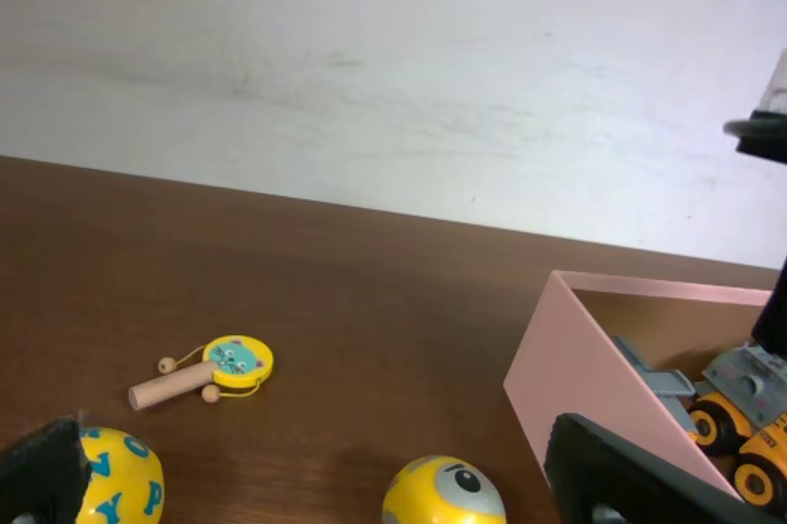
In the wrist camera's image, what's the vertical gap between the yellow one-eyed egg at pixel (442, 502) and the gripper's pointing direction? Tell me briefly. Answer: 0.115 metres down relative to the gripper axis.
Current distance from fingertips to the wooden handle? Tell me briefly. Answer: Roughly 0.236 metres.
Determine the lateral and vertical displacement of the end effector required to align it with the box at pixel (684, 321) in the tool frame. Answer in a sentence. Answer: The gripper should go 0.250 metres right and 0.105 metres down.
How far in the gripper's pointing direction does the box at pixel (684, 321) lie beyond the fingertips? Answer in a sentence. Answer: The box is 0.213 metres ahead.
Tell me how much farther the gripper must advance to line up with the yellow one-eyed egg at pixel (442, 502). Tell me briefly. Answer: Roughly 0.078 metres ahead of the tips.
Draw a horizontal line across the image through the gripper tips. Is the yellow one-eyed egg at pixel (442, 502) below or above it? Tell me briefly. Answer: The yellow one-eyed egg at pixel (442, 502) appears below the gripper tips in the image.
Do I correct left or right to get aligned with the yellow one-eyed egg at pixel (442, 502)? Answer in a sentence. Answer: I'm going with right.
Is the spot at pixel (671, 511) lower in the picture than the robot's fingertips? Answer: Yes.
